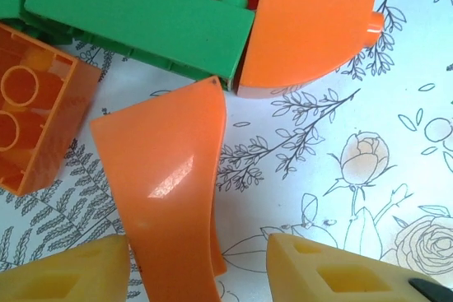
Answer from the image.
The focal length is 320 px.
Which way, left or right in the camera's view, would the orange curved brick at column 315, row 21 move if kicked on the side turned toward the green brick at column 190, row 34?
1: right 2: left
Answer:
1
Suppose a toss meant for the green brick at column 190, row 34 hit the orange curved brick at column 315, row 21 instead. Did it go wide to the right or left of the target, as seen by the camera?
1: right 2: left
Answer:
1
